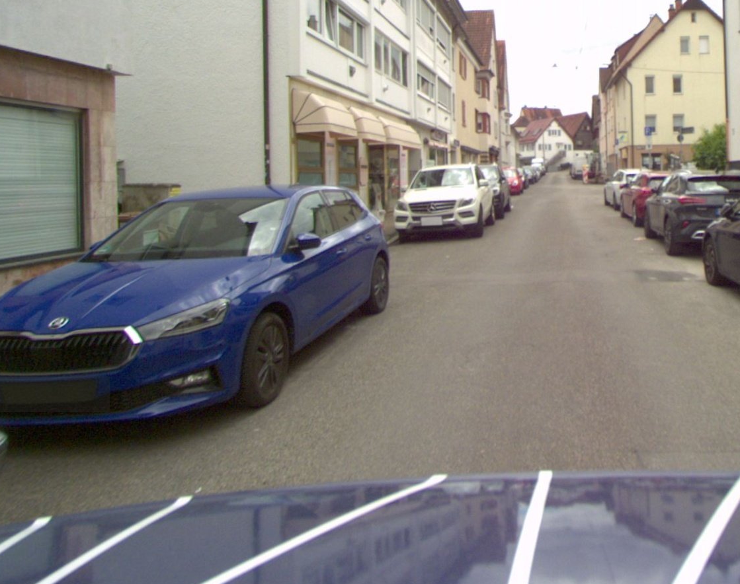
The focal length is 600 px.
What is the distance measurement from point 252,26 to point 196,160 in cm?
305

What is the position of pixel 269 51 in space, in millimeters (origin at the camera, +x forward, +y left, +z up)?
(13036, 2010, 5007)

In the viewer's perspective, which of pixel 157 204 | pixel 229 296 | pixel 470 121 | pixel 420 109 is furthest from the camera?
pixel 470 121

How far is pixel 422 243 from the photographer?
1434cm

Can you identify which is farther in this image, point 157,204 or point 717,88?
point 717,88

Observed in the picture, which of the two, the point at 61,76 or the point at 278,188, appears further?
the point at 278,188

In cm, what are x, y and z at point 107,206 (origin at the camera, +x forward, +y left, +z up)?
(888, 314, 117)

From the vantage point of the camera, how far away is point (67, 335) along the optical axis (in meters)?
4.19

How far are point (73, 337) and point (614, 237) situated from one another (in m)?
11.2

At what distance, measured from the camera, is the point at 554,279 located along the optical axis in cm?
856

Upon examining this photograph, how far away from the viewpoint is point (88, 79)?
8306mm

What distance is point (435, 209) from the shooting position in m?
12.9

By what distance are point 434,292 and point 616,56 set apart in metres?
58.7

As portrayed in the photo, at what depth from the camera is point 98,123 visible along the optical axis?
8625 millimetres

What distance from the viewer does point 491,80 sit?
48204 millimetres

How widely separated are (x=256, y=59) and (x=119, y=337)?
10449 millimetres

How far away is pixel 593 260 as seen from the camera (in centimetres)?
999

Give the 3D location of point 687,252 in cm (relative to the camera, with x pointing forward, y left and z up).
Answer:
(1037, -594, 59)

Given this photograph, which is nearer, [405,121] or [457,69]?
[405,121]

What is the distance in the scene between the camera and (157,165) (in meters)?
14.2

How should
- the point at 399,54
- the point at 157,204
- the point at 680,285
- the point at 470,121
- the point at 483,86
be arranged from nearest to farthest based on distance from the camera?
the point at 680,285
the point at 157,204
the point at 399,54
the point at 470,121
the point at 483,86

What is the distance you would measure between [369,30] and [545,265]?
10.6 meters

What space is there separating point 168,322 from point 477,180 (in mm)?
11183
